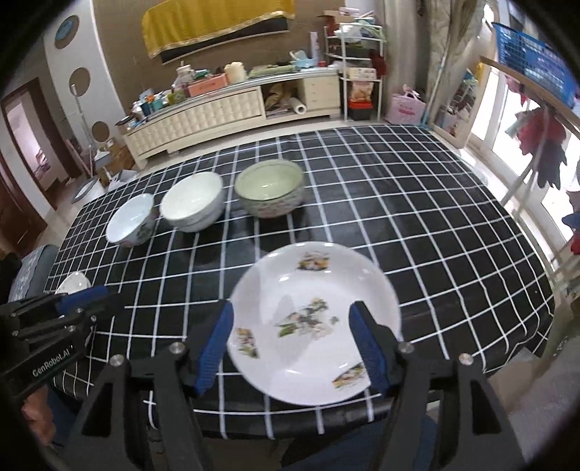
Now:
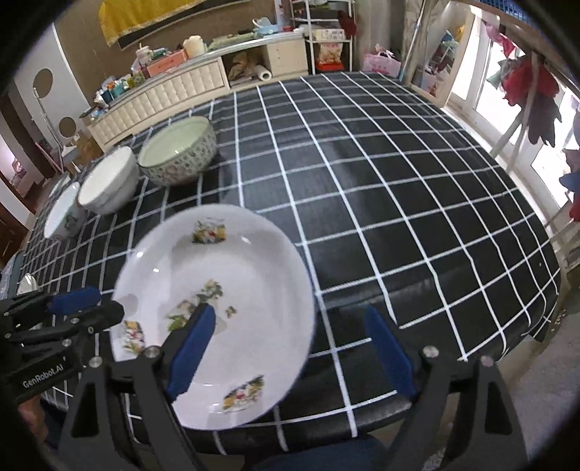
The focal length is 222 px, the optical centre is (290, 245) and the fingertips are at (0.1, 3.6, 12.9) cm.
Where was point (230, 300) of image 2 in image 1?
[334, 312]
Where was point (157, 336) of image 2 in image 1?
[268, 340]
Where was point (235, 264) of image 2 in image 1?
[336, 287]
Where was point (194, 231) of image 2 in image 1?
[301, 260]
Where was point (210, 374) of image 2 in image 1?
[316, 365]
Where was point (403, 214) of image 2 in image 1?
[441, 256]
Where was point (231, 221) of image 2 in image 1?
[336, 255]
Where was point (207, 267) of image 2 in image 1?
[312, 288]
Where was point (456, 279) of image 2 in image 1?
[474, 301]
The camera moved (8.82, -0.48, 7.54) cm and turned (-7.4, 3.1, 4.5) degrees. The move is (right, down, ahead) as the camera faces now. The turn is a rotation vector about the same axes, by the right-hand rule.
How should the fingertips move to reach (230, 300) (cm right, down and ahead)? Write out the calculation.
Same point in image 1: (334, 312)
Lens distortion: small
With the camera's turn undone = (334, 312) rotated by (7.4, -3.1, -4.5) degrees = (324, 278)
Parallax in x = 324 - 230 = 94 px
Pixels from centre = 324 - 290 = 34 px
Depth = (focal length × move right - pixels from centre × move ahead) / parallax = (222 × 8.82 - 34 × 7.54) / 94 = (1958.04 - 256.36) / 94 = 1701.68 / 94 = 18.1 cm
Right of the camera ≈ -5.1 cm
Down from the camera ≈ 4.6 cm
From the fingertips = (right, down, depth) - fingertips = (-5.1, 4.6, 18.1) - (0.1, 3.6, 12.9) = (-5.2, 1.0, 5.2) cm
Between the fingers? no
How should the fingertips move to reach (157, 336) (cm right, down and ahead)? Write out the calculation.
Same point in image 1: (268, 340)
Lens distortion: too large to triangulate
Depth by eye ≈ 16.0 cm
Right of the camera ≈ -11.8 cm
Down from the camera ≈ 8.0 cm
From the fingertips = (right, down, depth) - fingertips = (-11.8, 8.0, 16.0) - (0.1, 3.6, 12.9) = (-11.9, 4.4, 3.1) cm
Between the fingers? no
